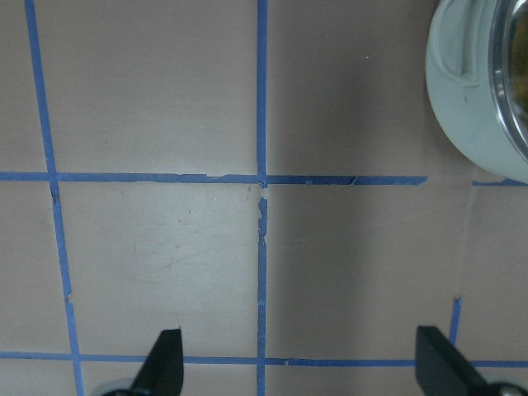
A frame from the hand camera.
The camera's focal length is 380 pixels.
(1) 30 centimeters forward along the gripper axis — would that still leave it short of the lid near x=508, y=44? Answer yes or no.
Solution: No.
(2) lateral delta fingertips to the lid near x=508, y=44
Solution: 15.9 centimeters right.
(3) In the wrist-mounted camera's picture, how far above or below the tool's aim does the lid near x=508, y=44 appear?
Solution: 15.4 centimeters up.
